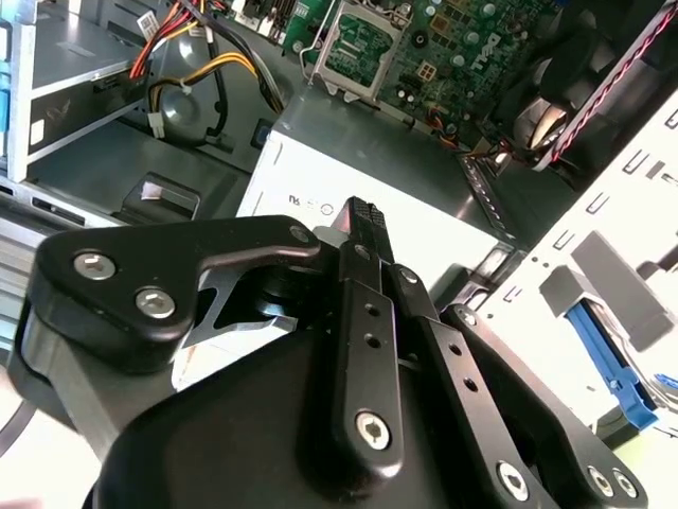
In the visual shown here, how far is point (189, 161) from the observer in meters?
0.341

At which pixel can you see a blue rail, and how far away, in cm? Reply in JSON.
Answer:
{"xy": [620, 371], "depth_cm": 31.7}

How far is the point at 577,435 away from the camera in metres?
0.086

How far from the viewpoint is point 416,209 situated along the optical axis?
213mm

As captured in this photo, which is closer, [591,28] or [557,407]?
[557,407]

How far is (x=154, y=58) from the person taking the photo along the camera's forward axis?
12.42 inches

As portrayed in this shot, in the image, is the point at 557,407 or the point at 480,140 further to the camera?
the point at 480,140

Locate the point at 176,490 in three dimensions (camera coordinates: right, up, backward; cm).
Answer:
(-2.0, -2.9, -5.1)

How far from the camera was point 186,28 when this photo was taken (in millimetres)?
269

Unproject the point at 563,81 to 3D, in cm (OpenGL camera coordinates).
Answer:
(11.3, 8.6, -20.8)

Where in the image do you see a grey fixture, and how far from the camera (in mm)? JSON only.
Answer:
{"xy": [609, 280], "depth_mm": 332}

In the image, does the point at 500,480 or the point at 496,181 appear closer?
the point at 500,480

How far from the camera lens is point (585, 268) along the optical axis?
362 mm

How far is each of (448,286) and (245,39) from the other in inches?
9.02

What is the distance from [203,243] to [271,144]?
117mm

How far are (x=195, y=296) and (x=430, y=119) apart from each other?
0.287 m

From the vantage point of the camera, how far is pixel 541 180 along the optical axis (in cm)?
24.1

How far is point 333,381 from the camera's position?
0.070 metres

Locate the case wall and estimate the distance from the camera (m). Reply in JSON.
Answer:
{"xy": [593, 223], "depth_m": 0.194}
